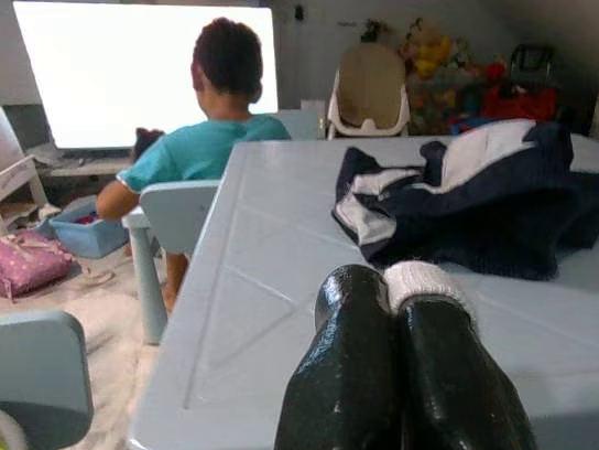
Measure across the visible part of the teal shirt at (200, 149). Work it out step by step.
True span ~ 12.5 cm
Endpoints: (194, 125), (208, 178)
Span in pixels = sqrt((208 - 194)**2 + (178 - 125)**2) = 55 px
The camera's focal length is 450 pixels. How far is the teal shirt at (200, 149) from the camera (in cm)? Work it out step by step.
Distance from the camera = focal length * true span / span in pixels = 450 * 12.5 / 55 = 102.3 cm
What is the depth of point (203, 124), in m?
1.007
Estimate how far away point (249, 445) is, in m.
0.241
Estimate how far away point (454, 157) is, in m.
0.445
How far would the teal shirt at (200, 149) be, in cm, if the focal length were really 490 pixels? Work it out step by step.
Distance from the camera = focal length * true span / span in pixels = 490 * 12.5 / 55 = 111.4 cm
